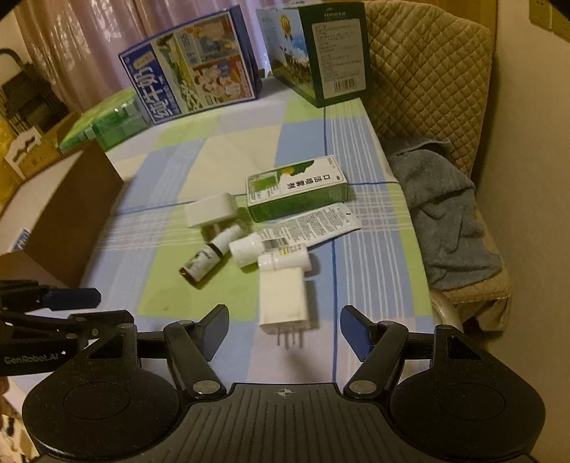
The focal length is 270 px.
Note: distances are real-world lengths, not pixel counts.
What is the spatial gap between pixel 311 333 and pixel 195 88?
0.553 m

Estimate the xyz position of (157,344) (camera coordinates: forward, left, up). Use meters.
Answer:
(0.080, 0.044, -0.034)

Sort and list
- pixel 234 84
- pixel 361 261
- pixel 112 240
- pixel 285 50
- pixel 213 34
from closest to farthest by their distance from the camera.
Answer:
pixel 361 261 < pixel 112 240 < pixel 213 34 < pixel 285 50 < pixel 234 84

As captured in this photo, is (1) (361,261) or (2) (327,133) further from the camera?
(2) (327,133)

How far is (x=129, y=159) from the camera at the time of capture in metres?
0.503

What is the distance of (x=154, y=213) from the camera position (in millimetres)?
369

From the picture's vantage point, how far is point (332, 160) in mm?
310

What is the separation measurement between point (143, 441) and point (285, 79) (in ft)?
2.156

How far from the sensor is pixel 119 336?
73mm

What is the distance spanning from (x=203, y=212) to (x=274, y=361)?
6.80 inches

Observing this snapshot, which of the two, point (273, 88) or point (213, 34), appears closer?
point (213, 34)

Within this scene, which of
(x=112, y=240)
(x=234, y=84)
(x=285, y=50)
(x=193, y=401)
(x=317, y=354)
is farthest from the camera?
(x=234, y=84)

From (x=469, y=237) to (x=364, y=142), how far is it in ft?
1.374

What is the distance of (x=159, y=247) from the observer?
0.326 metres

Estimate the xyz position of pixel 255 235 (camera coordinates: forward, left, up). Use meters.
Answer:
(0.270, 0.031, 0.011)

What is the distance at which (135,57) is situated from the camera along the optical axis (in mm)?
407

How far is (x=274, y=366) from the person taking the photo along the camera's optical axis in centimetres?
21.3

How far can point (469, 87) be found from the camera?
18.94 inches

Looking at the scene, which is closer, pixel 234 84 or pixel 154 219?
pixel 154 219

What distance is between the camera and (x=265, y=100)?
1.700 feet

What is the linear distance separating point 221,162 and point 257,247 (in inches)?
8.25

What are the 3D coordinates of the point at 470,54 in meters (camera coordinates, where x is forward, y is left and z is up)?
(0.411, -0.465, 0.481)

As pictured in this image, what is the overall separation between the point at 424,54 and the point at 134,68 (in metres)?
0.684
